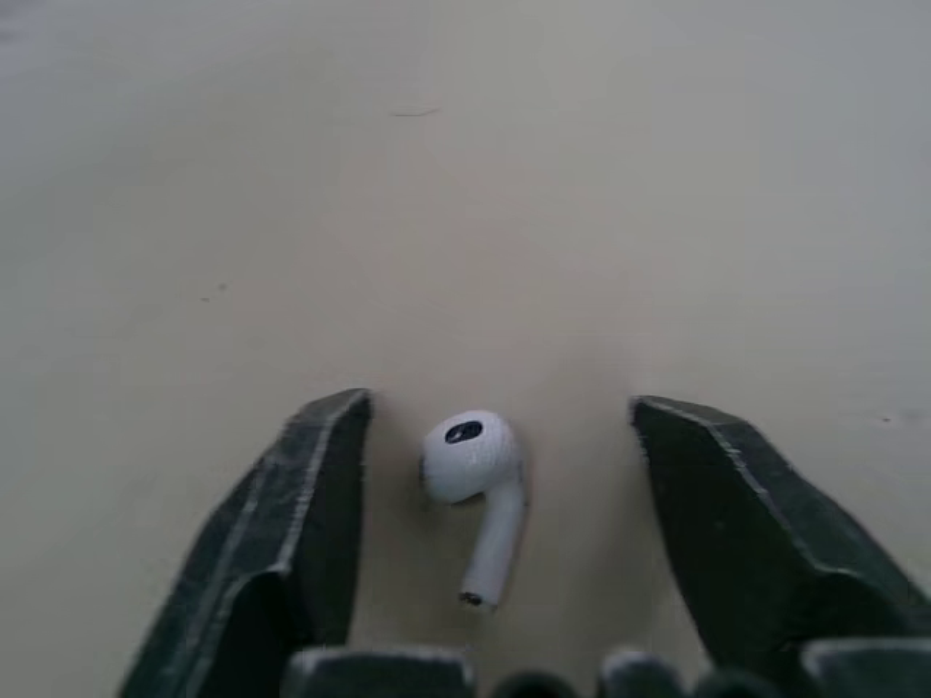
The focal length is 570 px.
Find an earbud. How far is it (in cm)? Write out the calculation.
Position in the image: (473, 466)
Edge pixels: (456, 416), (508, 575)
Size in the image = √((508 - 456)² + (575 - 416)²) = 167 px
True size ≈ 2.7 cm
Depth = focal length · true size / size in the image = 570 · 2.7 / 167 = 9.2 cm
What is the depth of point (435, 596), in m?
0.091
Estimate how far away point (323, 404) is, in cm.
9.3
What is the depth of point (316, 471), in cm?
7.0
